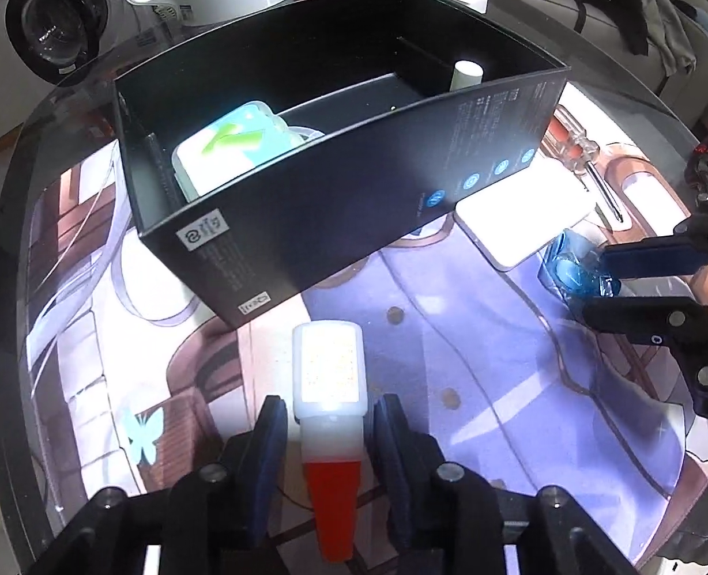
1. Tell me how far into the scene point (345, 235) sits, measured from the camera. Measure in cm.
approx. 13.0cm
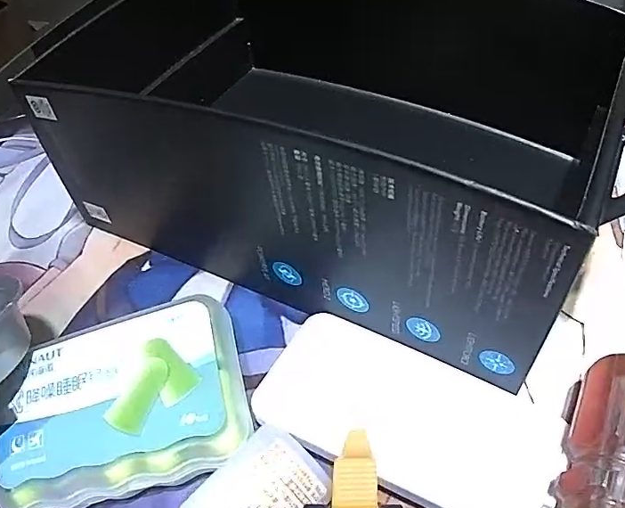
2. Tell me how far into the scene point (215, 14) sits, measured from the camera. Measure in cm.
approx. 22.9cm
